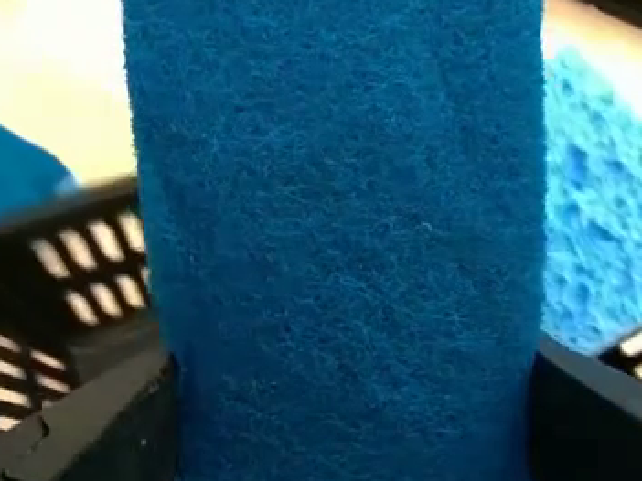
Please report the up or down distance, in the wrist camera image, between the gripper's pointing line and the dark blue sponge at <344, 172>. 3.9 cm up
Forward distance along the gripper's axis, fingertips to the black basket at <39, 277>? 4.8 cm
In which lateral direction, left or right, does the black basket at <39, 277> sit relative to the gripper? left
